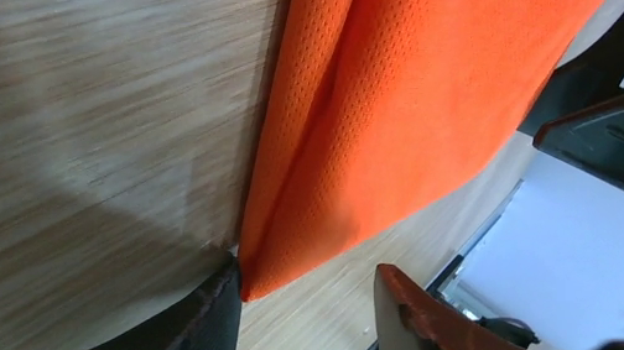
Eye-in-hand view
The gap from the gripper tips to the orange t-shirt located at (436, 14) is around 78 millimeters.
